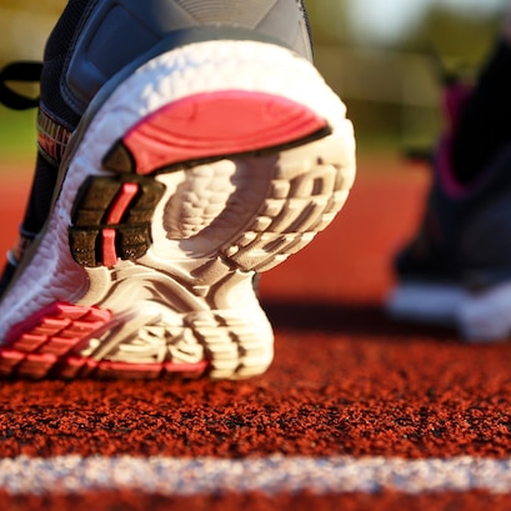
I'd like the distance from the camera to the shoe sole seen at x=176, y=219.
I'd say 54.8 centimetres.
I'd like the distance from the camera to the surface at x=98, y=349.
I'd say 60.3 centimetres.
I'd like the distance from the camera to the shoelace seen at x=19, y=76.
I'd say 64.6 centimetres.
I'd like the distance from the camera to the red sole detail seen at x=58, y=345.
I'd say 60.0 centimetres.
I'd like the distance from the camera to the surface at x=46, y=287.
I'd say 58.0 centimetres.
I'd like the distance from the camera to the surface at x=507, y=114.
I'd say 82.1 centimetres.
